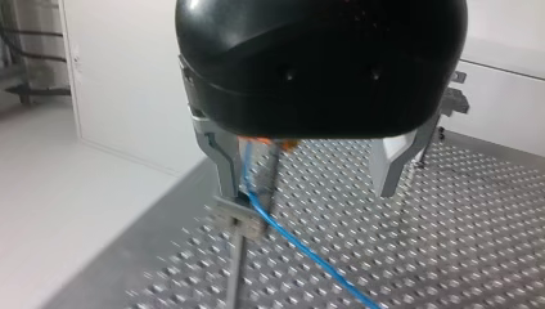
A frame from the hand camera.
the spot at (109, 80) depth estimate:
150.1 cm
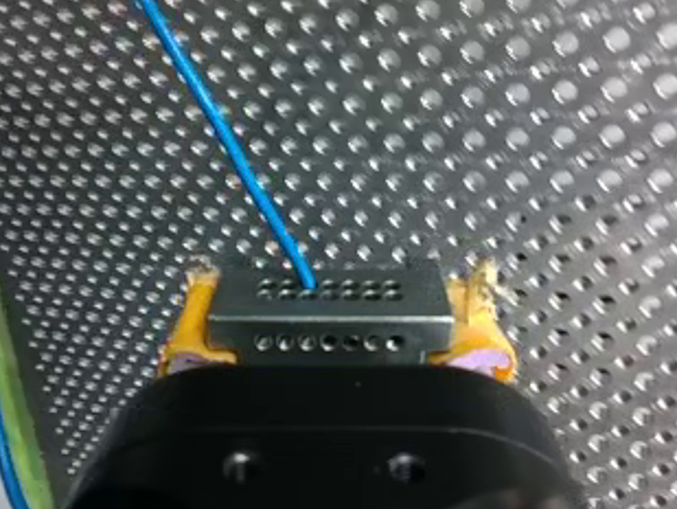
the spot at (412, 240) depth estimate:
34.7 cm
